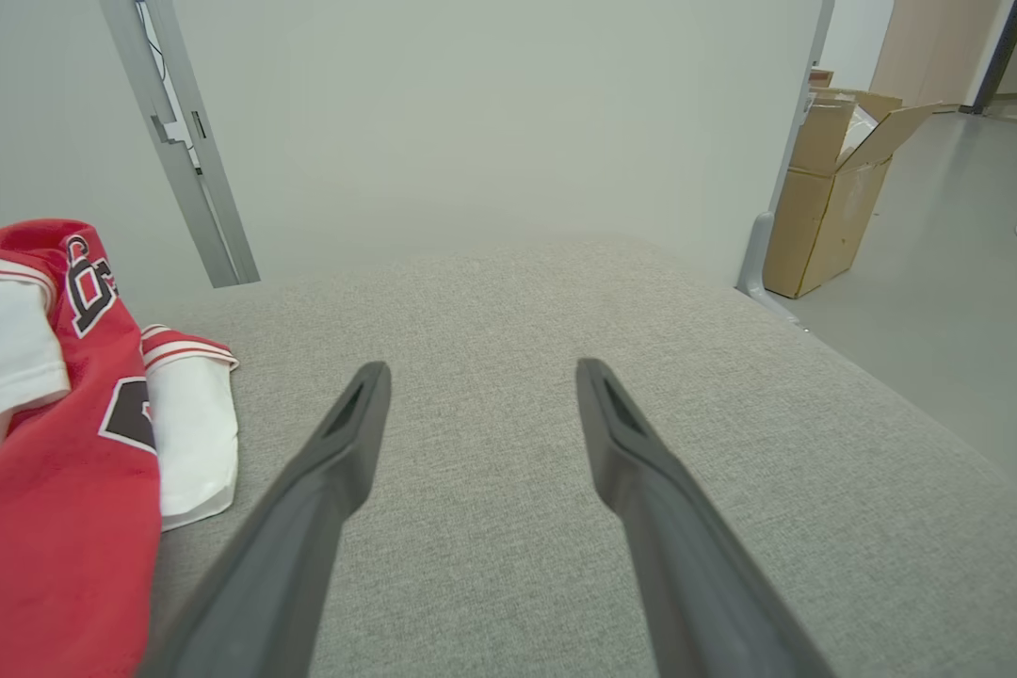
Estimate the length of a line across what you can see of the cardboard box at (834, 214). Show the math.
Real span ≈ 45.0 cm
Opposite edges: (807, 292), (878, 94)
Apparent span = √((878 − 807)² + (292 − 94)²) = 210 px
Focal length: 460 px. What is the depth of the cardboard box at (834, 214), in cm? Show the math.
Depth = focal length × real span / apparent span = 460 × 45.0 / 210 = 98.6 cm
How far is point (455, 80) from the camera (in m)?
0.681
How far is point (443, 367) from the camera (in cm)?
31.4
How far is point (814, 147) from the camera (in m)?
0.926
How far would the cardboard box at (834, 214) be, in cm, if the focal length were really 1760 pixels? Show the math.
Depth = focal length × real span / apparent span = 1760 × 45.0 / 210 = 377.1 cm
